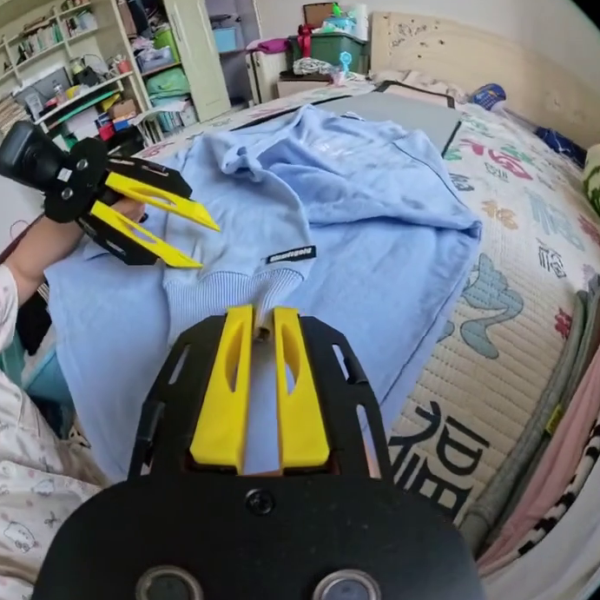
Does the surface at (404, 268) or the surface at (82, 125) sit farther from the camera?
surface at (82, 125)
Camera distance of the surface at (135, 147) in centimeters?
205.3
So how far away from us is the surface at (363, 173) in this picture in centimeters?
37.9
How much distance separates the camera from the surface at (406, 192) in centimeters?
35.3
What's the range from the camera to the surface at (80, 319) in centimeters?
24.4
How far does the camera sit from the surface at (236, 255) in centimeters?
27.4
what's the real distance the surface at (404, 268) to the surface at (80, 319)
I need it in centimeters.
42.2
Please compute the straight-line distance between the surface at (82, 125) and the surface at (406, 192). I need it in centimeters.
325.2
